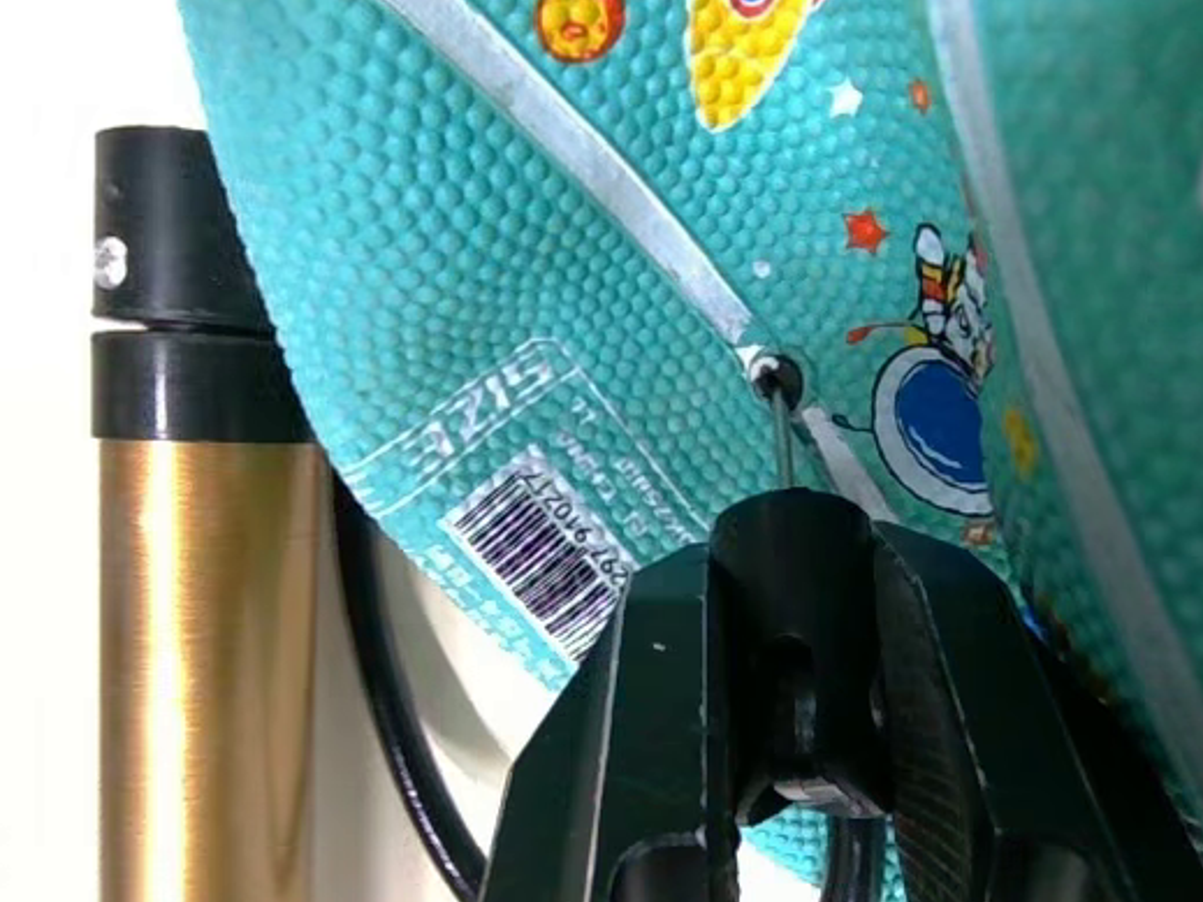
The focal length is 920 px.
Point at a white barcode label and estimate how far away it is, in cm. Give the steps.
Location: (527, 529)
Opposite edges: (509, 590), (590, 512)
Size in pixels = √((590 - 509)² + (590 - 512)²) = 112 px
Real size ≈ 1.5 cm
Distance = focal length · real size / size in pixels = 920 · 1.5 / 112 = 12.3 cm
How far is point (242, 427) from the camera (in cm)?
12.6
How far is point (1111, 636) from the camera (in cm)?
6.7
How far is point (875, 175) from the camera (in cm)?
10.5
